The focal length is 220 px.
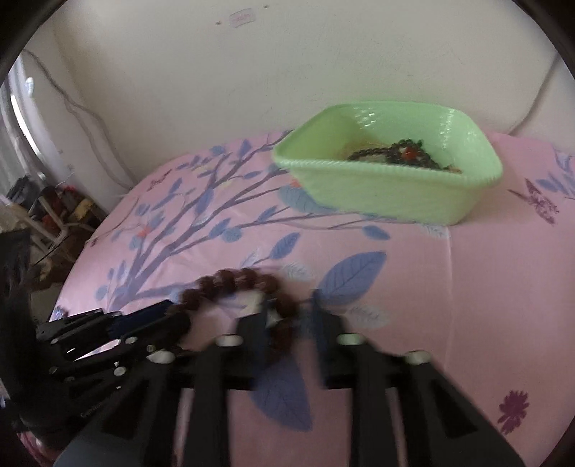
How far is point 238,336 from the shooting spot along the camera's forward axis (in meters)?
0.082

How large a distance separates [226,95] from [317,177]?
0.873 ft

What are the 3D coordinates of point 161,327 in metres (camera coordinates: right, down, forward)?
(-0.080, 0.052, 0.115)

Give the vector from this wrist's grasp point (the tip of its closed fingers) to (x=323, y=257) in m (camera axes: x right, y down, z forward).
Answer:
(0.022, -0.028, 0.021)

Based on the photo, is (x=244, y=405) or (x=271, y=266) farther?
(x=271, y=266)

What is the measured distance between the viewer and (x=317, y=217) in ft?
0.579

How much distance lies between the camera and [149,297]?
177 mm

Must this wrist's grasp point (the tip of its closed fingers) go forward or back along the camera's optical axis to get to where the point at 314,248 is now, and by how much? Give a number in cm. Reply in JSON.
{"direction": "forward", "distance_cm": 2.8}

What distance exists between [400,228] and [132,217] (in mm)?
406

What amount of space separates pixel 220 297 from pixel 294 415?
0.096 meters

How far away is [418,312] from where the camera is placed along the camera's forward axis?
10.4 cm

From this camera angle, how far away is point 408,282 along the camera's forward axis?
117mm

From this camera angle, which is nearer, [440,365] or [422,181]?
[440,365]

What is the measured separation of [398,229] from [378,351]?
10.1 cm

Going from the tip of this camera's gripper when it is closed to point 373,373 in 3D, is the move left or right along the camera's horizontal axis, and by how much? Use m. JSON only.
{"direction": "right", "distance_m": 0.026}

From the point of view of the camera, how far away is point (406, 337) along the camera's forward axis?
3.86 inches

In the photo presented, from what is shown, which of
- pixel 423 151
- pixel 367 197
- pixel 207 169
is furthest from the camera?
pixel 207 169

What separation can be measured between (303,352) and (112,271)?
28.2 cm

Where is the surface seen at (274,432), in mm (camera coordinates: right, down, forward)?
(-8, 98, 84)

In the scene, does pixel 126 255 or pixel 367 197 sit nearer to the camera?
pixel 367 197

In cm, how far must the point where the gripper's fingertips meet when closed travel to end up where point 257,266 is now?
4.6

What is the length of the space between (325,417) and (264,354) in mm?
53

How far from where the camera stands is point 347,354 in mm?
72

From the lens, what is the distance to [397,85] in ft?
0.651

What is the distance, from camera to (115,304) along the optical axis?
188 mm

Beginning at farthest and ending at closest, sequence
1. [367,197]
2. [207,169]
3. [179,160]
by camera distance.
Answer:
[179,160], [207,169], [367,197]

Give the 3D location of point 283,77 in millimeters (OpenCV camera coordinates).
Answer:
(-8, -233, 243)
